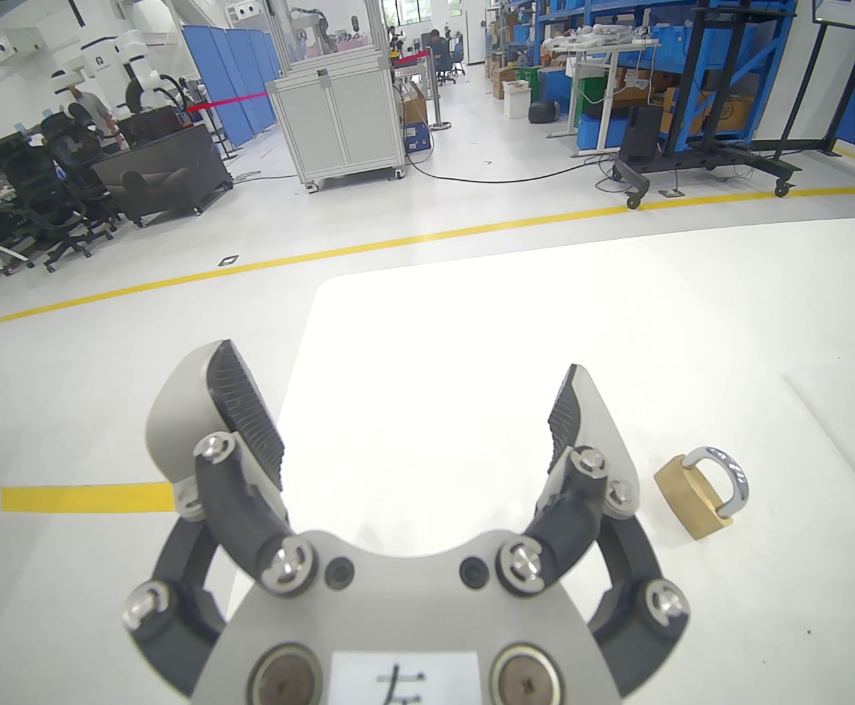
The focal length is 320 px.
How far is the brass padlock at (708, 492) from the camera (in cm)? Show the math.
Physical size ≈ 4.8 cm
Endpoints: (685, 454), (728, 525)
Size in pixels = √((728 − 685)² + (525 − 454)²) = 83 px
Distance = focal length × physical size / size in pixels = 320 × 4.8 / 83 = 18.5 cm
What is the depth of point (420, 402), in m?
0.30
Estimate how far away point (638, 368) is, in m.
0.29
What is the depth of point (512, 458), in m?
0.25
